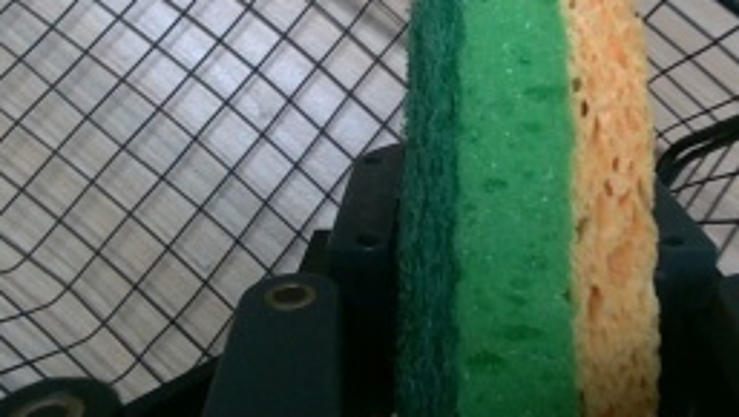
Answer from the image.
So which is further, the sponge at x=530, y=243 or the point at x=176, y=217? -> The point at x=176, y=217.
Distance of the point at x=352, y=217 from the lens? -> 8.7cm.
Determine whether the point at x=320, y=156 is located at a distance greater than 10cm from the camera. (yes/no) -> Yes.
